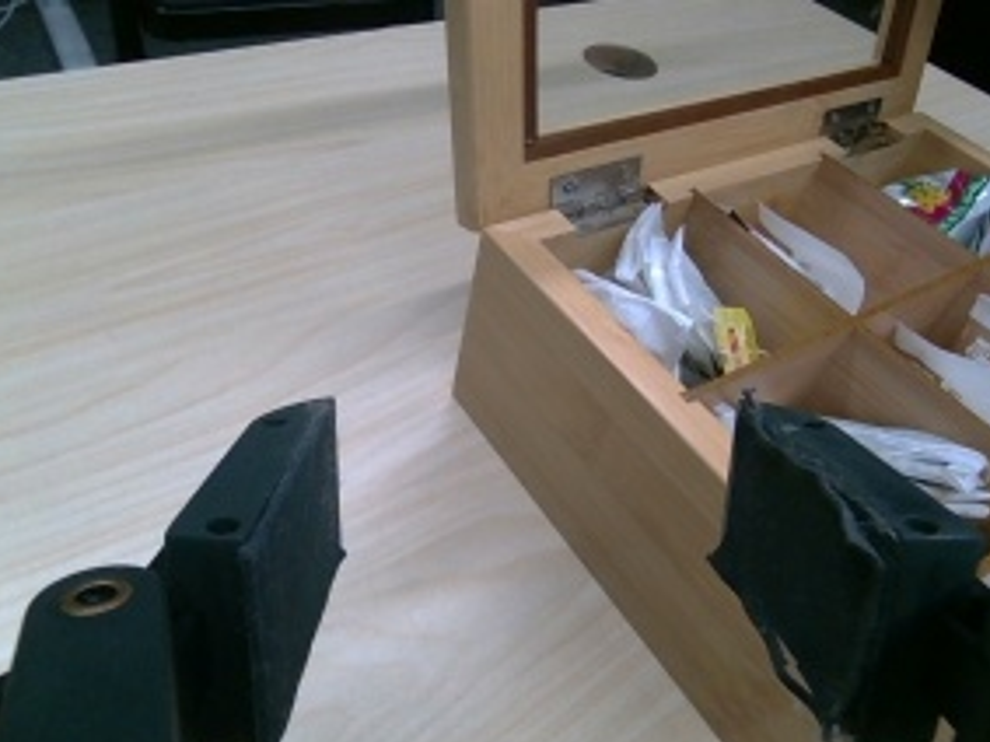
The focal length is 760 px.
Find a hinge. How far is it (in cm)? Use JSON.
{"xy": [599, 194], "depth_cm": 24.5}
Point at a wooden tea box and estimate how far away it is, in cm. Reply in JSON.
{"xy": [809, 131], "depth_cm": 29.1}
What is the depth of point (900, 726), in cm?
7.4
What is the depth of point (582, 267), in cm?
24.0
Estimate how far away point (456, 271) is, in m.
0.327
